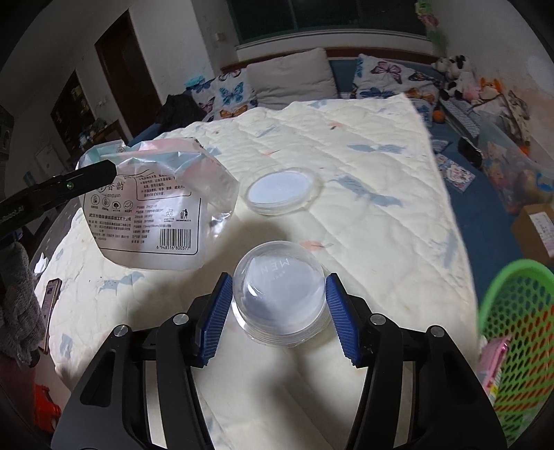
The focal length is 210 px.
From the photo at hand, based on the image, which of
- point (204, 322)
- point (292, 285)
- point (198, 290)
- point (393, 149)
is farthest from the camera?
point (393, 149)

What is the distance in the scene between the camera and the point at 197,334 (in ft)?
0.229

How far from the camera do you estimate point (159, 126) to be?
1525mm

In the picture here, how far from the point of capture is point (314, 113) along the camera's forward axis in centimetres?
40.7

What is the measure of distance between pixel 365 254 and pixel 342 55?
5.862ft

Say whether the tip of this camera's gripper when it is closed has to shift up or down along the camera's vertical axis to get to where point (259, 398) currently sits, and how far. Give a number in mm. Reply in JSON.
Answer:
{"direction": "down", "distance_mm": 86}

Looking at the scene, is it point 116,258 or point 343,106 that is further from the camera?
point 343,106

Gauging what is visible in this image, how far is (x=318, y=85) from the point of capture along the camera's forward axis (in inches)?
46.59

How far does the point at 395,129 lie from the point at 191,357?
1.287 feet

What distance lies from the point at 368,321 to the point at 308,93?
1476 mm

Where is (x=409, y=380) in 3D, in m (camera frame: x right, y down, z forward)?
(0.090, 0.109, 0.096)

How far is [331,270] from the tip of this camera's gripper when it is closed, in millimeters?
61

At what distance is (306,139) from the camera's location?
0.342 m

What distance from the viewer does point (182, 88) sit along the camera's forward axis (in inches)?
65.09

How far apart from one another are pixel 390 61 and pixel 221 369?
1756 mm

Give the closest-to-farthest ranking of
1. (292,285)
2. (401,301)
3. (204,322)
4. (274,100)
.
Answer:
(204,322) → (292,285) → (401,301) → (274,100)

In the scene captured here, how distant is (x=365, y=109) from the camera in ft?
1.216

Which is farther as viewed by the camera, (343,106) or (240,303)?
(343,106)

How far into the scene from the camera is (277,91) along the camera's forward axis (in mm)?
1294

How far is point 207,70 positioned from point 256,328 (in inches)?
83.23

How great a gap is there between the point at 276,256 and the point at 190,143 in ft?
0.358

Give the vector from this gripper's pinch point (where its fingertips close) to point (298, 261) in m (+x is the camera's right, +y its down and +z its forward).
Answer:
(0.010, -0.015, -0.011)

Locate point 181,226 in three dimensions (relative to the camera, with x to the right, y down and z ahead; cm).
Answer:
(-6.7, 0.2, 13.7)

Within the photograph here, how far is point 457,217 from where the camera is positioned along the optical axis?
0.499 m

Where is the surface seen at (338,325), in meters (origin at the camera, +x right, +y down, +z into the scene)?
(0.028, 0.047, 0.088)

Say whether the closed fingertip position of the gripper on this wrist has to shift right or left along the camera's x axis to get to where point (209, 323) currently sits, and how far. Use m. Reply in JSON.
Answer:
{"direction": "left", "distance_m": 0.029}

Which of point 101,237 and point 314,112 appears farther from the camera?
point 314,112
